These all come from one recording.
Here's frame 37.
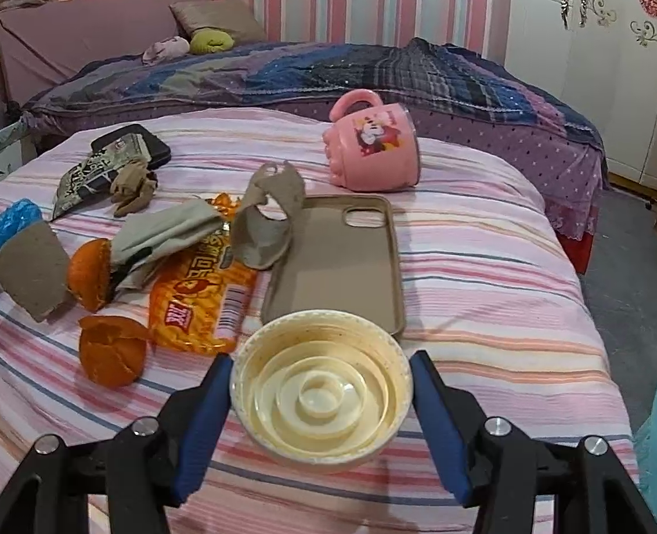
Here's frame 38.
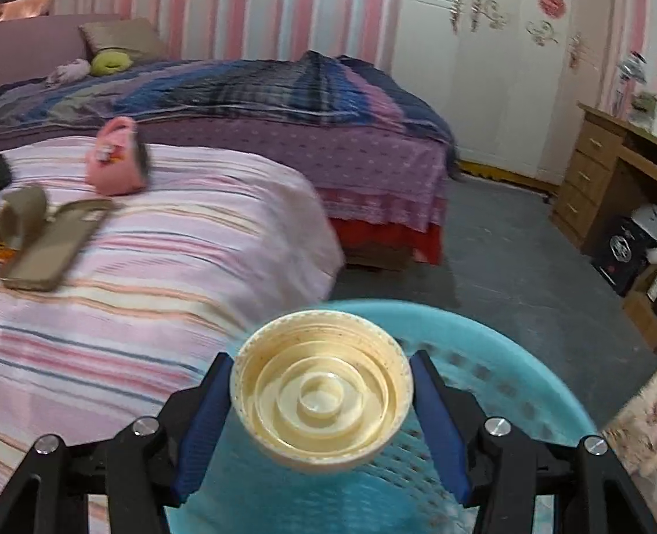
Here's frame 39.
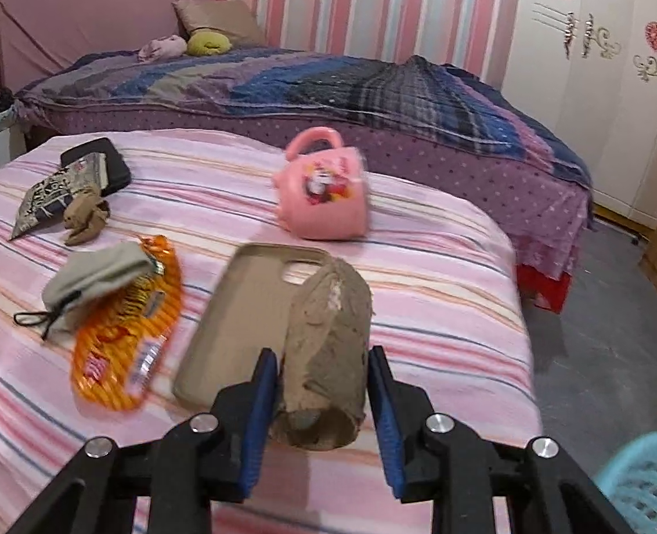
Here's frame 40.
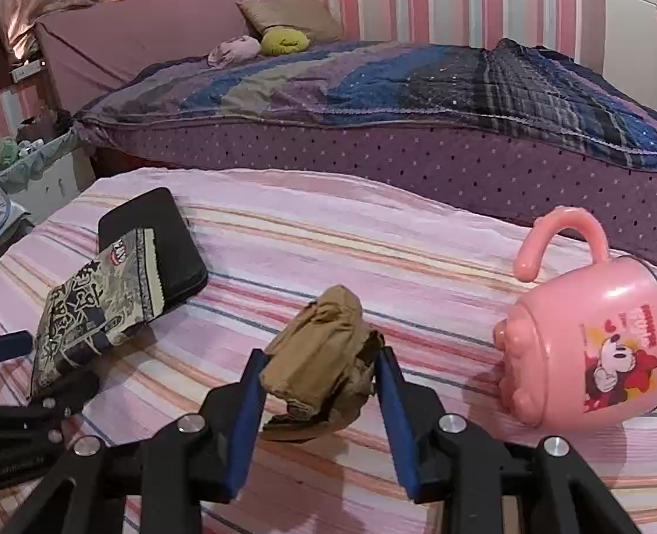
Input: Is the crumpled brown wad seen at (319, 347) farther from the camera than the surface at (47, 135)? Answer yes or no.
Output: no
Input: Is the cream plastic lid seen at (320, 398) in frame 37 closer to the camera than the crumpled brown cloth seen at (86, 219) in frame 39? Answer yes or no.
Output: yes
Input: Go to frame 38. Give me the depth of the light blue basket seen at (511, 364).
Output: about 21.8 centimeters
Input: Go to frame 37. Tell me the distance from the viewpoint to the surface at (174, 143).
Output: about 39.1 centimeters
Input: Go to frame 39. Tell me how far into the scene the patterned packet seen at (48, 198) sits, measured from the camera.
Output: about 26.5 centimeters
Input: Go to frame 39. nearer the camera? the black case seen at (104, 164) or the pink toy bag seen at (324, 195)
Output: the pink toy bag
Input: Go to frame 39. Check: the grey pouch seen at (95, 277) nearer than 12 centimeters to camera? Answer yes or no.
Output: no
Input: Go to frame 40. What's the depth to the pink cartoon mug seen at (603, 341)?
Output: about 9.9 centimeters
